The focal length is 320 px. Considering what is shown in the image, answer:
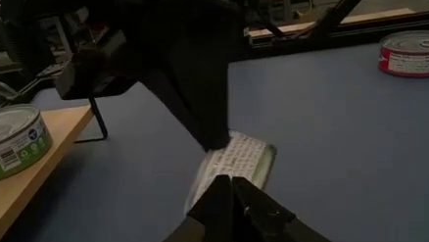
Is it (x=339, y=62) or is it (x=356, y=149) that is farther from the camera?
(x=339, y=62)

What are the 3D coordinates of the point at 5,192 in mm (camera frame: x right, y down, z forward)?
(-167, 57, 244)

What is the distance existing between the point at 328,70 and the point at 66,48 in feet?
10.925

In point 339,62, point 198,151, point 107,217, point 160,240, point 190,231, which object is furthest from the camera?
point 339,62

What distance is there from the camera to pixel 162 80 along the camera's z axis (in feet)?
0.584

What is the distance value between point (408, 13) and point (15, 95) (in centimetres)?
69.1

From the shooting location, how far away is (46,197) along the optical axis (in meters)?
0.300

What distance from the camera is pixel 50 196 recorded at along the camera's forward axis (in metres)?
0.301

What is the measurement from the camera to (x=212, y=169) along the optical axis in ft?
0.582

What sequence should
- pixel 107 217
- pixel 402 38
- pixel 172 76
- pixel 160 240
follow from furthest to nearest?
pixel 402 38 > pixel 107 217 > pixel 160 240 > pixel 172 76

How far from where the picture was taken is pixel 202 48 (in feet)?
0.580

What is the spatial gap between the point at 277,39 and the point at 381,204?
1.236ft

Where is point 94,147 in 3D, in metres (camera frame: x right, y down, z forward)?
(-0.143, 0.032, 0.372)

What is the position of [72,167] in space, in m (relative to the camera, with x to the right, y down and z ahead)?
(-0.155, 0.051, 0.339)

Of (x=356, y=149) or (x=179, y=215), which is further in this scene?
(x=356, y=149)

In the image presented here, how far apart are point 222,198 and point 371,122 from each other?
0.950ft

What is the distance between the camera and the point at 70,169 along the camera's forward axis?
0.337 m

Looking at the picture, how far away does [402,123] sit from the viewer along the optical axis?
0.317 m

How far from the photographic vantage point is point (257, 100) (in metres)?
0.410

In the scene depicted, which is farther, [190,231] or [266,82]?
[266,82]

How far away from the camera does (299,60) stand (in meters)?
0.505

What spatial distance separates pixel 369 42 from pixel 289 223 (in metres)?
0.530

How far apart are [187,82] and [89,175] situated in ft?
0.677
